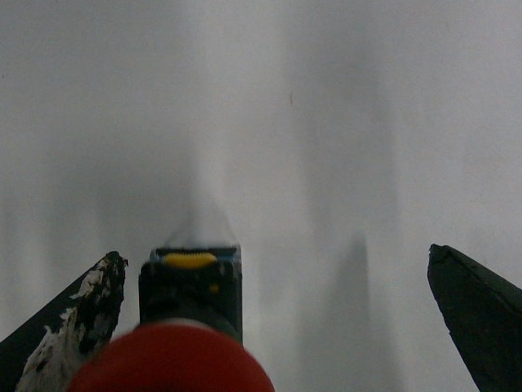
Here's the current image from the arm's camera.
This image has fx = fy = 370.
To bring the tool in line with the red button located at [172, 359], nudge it left.
